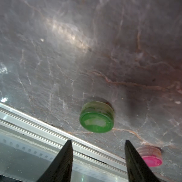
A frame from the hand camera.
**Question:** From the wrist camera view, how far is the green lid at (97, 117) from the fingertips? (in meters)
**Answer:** Approximately 0.03 metres

